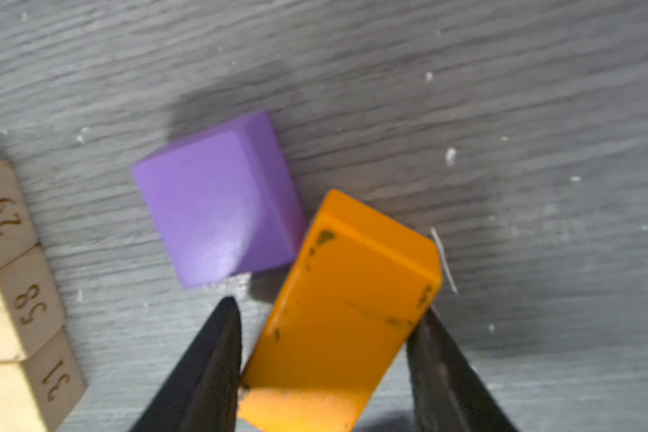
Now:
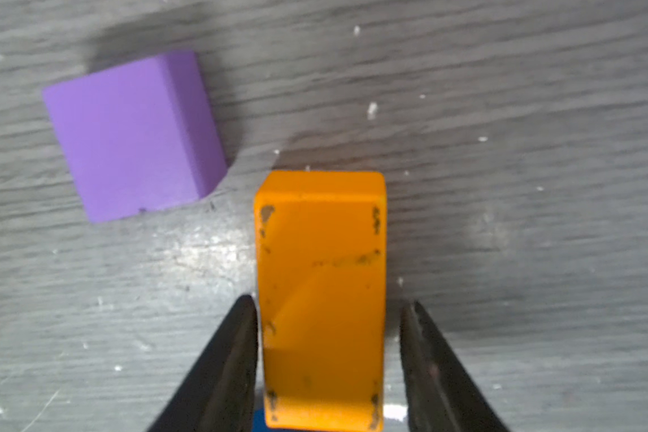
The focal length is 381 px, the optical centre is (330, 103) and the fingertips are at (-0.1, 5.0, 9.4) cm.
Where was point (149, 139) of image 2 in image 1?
[232, 204]
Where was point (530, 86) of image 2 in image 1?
[627, 119]
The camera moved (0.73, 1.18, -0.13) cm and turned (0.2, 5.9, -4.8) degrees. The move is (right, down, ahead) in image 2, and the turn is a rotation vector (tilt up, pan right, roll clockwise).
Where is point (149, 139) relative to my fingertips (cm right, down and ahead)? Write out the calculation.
In image 1: (232, 204)
Lens distortion: small
With the camera's turn undone = (232, 204) rotated by (-0.2, -5.9, 4.8) degrees = (180, 198)
Parallax in y = 198 - 139 = 59 px
Pixels from centre = 198 - 103 = 95 px
Depth = (focal length * move down - pixels from centre * move ahead) / parallax = (381 * 1.18 - 95 * (-0.13)) / 59 = (449.58 - (-12.35)) / 59 = 461.93 / 59 = 7.8 cm
Right of the camera = (x - centre x) * depth / focal length = (149 - 330) * 7.8 / 381 = -3.7 cm
Down from the camera = (y - centre y) * depth / focal length = (139 - 103) * 7.8 / 381 = 0.7 cm
From the fingertips = (right, down, depth) - fingertips = (-3.7, 0.7, 7.8) - (-0.1, 5.0, 9.4) = (-3.6, -4.3, -1.6) cm
Between the fingers? no
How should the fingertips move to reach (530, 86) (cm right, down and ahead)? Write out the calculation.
In image 1: (627, 119)
Lens distortion: small
With the camera's turn undone = (627, 119) rotated by (-0.2, -5.9, 4.8) degrees = (566, 141)
Parallax in y = 141 - 86 = 55 px
Pixels from centre = 141 - 103 = 38 px
Depth = (focal length * move down - pixels from centre * move ahead) / parallax = (381 * 1.18 - 38 * (-0.13)) / 55 = (449.58 - (-4.94)) / 55 = 454.52 / 55 = 8.3 cm
Right of the camera = (x - centre x) * depth / focal length = (530 - 330) * 8.3 / 381 = 4.4 cm
Down from the camera = (y - centre y) * depth / focal length = (86 - 103) * 8.3 / 381 = -0.4 cm
From the fingertips = (right, down, depth) - fingertips = (4.4, -0.4, 8.3) - (-0.1, 5.0, 9.4) = (4.5, -5.4, -1.1) cm
Between the fingers? no
